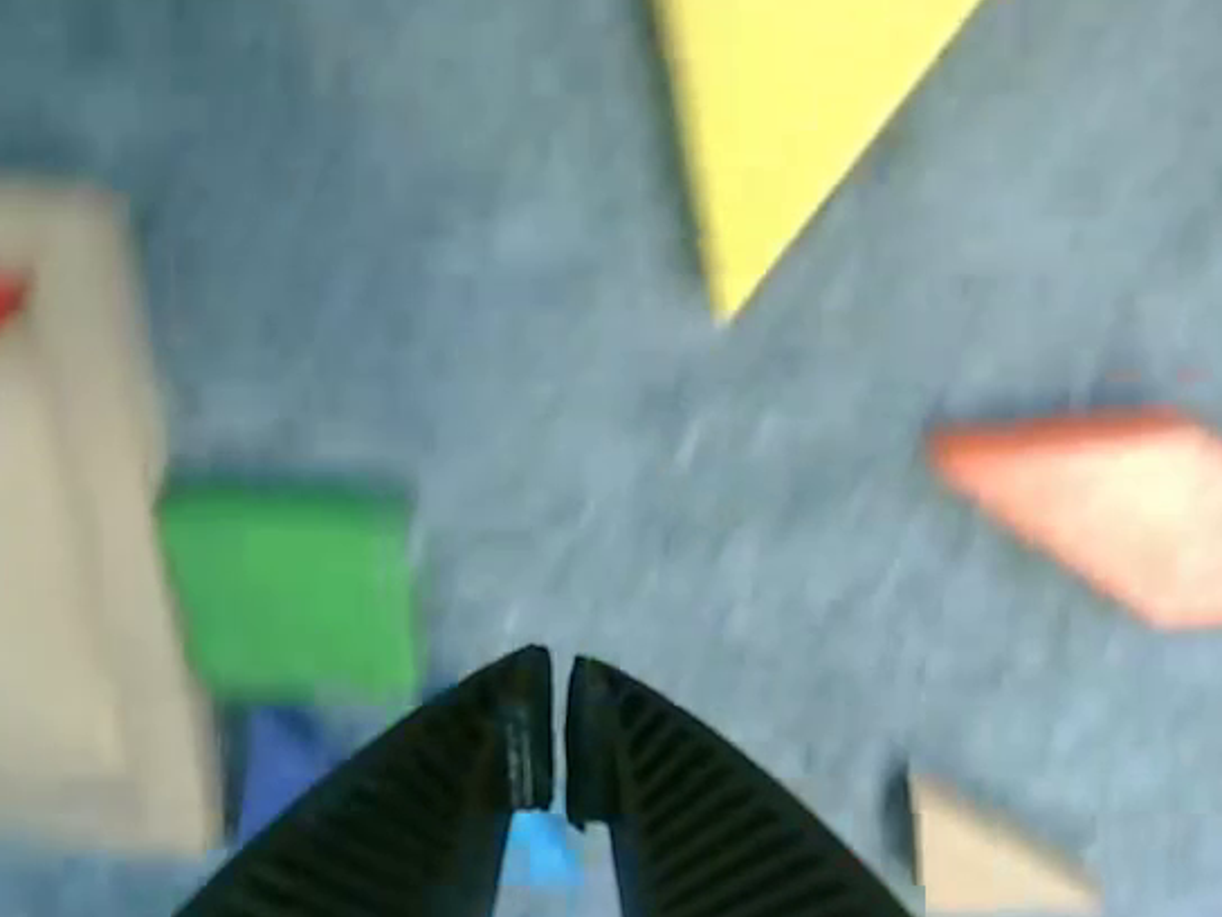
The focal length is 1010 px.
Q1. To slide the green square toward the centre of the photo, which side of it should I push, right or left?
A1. Left

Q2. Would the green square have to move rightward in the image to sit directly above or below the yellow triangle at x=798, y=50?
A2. Yes

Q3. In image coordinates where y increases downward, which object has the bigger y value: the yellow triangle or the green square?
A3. The green square

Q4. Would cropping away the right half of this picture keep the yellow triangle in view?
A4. No

